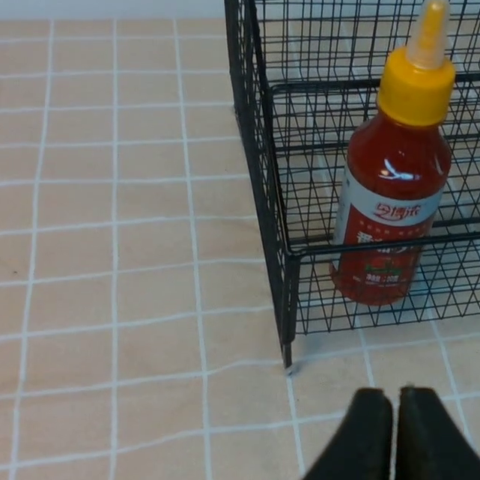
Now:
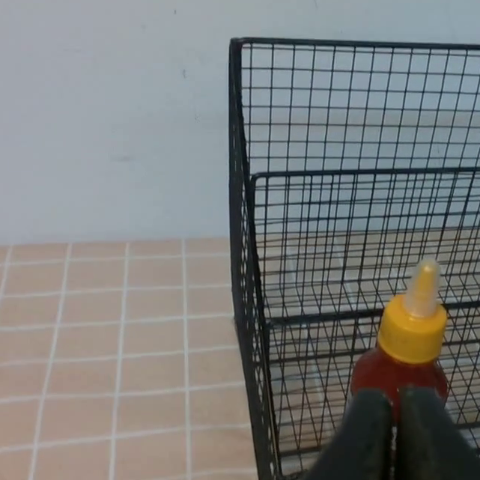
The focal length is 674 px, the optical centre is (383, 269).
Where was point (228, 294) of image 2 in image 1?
[227, 81]
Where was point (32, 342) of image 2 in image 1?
[20, 126]
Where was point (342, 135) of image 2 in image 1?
out of view
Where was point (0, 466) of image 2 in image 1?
[0, 249]
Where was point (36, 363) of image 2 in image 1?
[26, 147]
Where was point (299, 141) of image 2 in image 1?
out of view
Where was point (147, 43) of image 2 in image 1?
out of view
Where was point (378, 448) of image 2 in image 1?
on the gripper
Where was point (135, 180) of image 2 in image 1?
out of view
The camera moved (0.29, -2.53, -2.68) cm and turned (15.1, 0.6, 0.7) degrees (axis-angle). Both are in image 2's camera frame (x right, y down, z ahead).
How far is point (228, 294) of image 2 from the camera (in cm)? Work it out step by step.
Same point in image 1: (227, 81)
Lens distortion: small
Corrected for the turn = (227, 81) rotated by (-15.1, -0.6, -0.7) degrees = (224, 265)
Parallax in y = 265 − 294 = -29 px
Pixels from centre = 265 − 269 = -4 px
Depth = (focal length × move down − pixels from centre × move ahead) ÷ parallax = (674 × (-2.53) − (-4) × (-2.68)) ÷ (-29) = (-1705.22 − 10.72) ÷ (-29) = -1715.94 ÷ (-29) = 59.2 cm
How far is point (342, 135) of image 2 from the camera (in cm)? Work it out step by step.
Same point in image 1: out of view, so can't triangulate
Depth by eye ≈ 61.4 cm
